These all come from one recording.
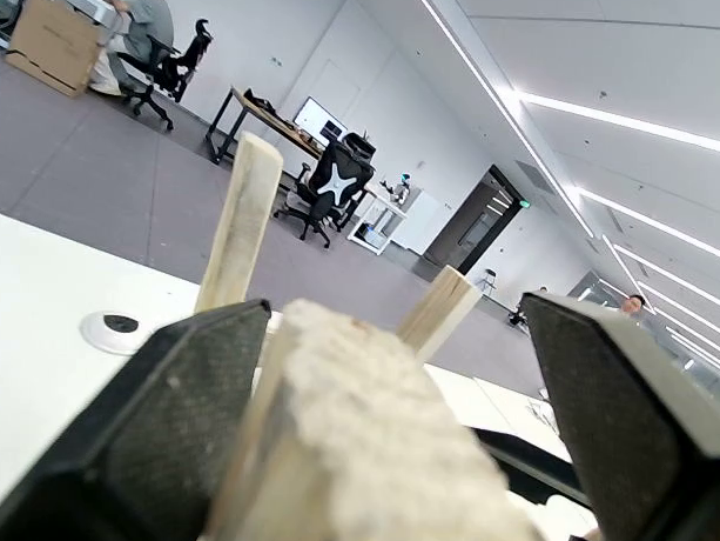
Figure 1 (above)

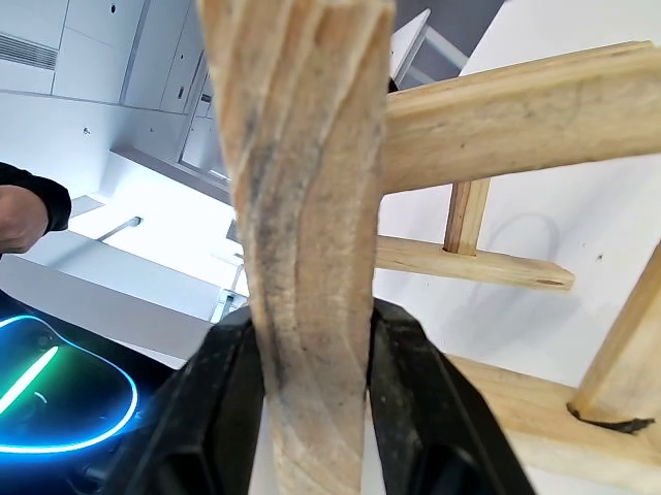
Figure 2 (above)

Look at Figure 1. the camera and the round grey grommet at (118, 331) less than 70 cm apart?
yes
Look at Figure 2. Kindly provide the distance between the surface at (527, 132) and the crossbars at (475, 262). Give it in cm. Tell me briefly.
Somewhere around 15.6 cm.
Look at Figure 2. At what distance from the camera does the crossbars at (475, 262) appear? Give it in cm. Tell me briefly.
About 22.0 cm.
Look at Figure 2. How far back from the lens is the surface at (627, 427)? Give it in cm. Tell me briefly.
The surface at (627, 427) sits about 9.7 cm away.
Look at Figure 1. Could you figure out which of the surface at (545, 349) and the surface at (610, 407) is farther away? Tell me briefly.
The surface at (545, 349) sits farther back.
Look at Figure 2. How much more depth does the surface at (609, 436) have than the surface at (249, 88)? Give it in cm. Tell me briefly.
The surface at (609, 436) is 3.5 cm farther back.
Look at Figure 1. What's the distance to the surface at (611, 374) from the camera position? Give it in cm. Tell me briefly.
Estimated at 5.9 cm.
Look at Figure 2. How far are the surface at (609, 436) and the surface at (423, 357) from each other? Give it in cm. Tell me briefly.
Close to 8.2 cm.
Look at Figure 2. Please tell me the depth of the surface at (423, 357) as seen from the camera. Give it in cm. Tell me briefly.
That's 6.6 cm.
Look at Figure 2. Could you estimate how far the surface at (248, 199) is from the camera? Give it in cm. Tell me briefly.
6.6 cm or so.
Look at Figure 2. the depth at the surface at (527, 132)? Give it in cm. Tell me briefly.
Around 7.6 cm.
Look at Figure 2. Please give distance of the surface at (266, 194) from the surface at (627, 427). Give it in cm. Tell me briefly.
roughly 13.0 cm
